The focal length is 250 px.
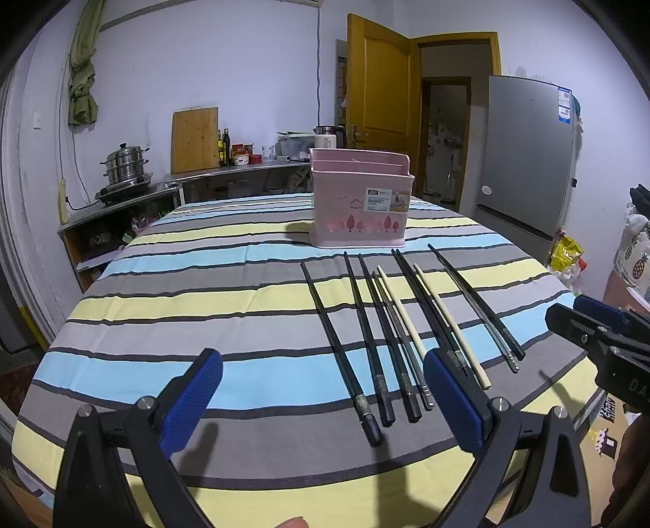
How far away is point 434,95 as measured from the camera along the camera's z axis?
2.68 m

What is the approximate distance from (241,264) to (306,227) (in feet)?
0.52

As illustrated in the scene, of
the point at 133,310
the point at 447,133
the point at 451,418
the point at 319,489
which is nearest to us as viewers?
the point at 451,418

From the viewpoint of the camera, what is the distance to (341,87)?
5.329 feet

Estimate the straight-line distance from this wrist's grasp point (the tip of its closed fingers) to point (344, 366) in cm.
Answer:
6.0

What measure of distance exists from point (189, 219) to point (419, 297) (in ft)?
1.50

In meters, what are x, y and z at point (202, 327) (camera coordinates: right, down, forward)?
(-0.110, 0.044, 0.210)

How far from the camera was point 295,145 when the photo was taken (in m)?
1.52

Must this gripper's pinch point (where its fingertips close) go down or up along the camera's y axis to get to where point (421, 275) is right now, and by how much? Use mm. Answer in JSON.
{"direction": "up", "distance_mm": 39}

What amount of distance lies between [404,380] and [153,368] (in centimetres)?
20.0

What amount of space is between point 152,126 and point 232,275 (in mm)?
1608

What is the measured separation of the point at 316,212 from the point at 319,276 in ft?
0.33

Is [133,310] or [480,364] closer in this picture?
[480,364]

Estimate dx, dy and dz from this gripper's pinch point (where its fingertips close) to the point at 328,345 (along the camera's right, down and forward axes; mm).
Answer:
(6, 19, 68)

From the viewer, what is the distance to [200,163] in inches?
53.30

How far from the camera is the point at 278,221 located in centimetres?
45.0

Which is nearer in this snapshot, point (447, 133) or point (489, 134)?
point (489, 134)

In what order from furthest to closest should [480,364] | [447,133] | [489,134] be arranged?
1. [447,133]
2. [489,134]
3. [480,364]

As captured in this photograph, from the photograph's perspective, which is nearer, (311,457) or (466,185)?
(311,457)

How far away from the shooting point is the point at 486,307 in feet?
0.77

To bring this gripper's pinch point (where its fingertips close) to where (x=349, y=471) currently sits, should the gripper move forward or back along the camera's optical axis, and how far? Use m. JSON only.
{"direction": "back", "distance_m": 0.020}

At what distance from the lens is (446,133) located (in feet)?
10.64

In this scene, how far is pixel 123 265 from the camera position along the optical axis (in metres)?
0.30

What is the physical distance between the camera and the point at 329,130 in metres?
1.36

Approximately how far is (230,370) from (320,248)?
0.22 meters

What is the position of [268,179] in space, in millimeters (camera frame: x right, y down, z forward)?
(-382, -720, 1672)

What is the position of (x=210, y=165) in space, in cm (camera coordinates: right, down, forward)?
(-71.8, -73.8, 138.8)
